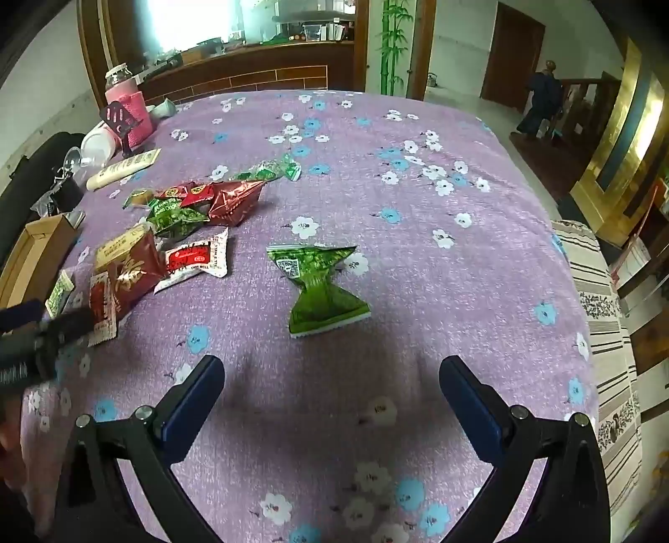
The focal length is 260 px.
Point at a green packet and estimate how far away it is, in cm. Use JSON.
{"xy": [324, 306], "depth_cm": 14.8}
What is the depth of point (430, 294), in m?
0.170
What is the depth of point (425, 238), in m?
0.199
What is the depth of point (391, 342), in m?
0.153
